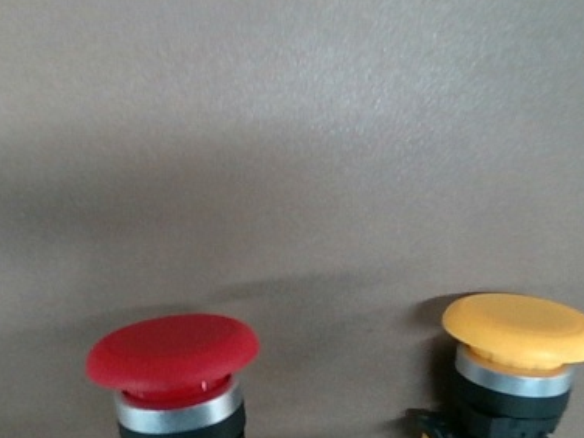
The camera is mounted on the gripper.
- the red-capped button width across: 1.5in
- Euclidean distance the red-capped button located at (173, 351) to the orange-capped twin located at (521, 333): 3.4in
